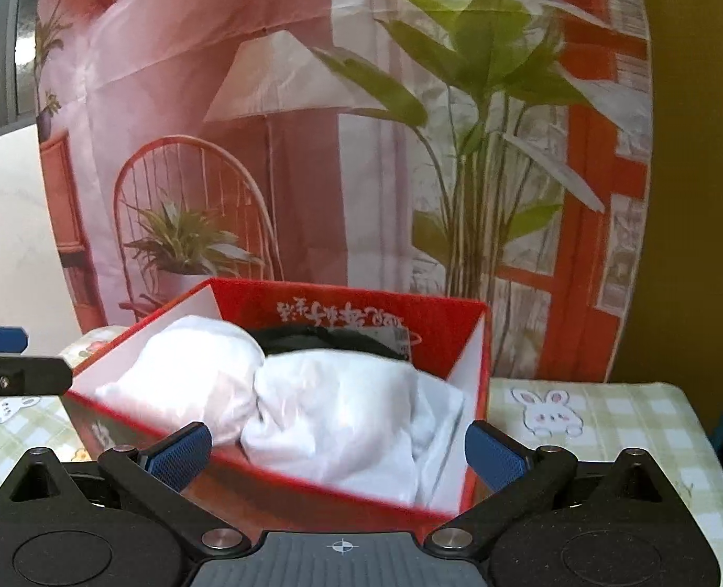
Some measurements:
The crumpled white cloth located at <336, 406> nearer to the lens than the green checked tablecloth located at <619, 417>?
yes
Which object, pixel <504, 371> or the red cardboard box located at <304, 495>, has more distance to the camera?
pixel <504, 371>
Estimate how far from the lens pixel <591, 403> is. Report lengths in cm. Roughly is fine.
40
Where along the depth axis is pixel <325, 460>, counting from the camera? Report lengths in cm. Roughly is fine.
22
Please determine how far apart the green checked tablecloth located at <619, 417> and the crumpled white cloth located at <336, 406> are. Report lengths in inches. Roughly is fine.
14
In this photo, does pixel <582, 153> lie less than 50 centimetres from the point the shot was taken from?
yes
